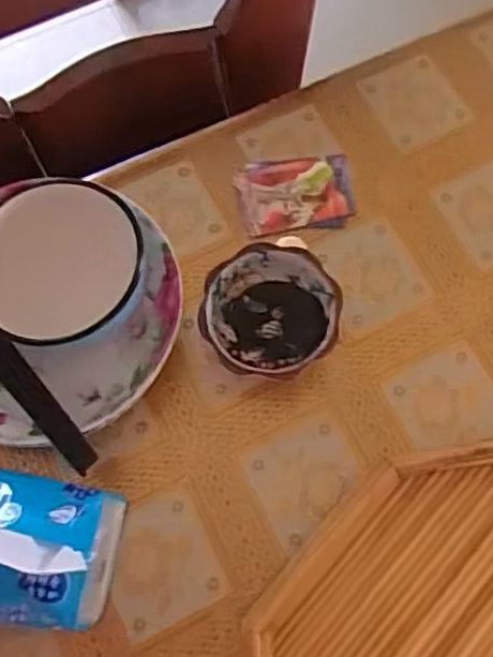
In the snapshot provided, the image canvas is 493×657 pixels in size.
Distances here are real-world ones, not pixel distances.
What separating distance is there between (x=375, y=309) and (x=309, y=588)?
21.7 cm

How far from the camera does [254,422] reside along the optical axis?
539mm

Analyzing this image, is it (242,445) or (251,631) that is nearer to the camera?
(251,631)

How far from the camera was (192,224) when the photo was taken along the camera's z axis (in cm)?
58.9

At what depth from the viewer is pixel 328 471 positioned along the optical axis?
0.525 meters

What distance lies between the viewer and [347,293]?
566 millimetres

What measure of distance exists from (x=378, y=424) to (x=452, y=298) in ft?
0.394

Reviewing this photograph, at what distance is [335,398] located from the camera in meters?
0.542

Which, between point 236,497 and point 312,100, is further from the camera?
point 312,100

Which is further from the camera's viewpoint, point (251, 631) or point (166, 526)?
point (166, 526)

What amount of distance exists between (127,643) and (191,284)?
26.7cm

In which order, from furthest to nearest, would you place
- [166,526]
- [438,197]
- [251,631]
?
1. [438,197]
2. [166,526]
3. [251,631]

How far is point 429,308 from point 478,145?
162 millimetres

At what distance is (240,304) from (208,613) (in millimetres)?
225

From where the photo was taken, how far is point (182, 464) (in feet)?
1.741

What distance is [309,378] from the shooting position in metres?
0.546

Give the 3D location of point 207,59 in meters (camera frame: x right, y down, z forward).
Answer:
(-0.035, -0.244, 0.637)

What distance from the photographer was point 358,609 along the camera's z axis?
1.574 ft

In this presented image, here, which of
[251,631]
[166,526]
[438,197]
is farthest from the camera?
[438,197]

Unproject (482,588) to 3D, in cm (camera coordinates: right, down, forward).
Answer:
(16.1, 17.7, 48.0)

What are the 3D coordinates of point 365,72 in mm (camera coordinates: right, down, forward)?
(109, -233, 633)

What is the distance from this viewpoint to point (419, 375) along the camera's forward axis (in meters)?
0.544

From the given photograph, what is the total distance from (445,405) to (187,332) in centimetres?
20.8
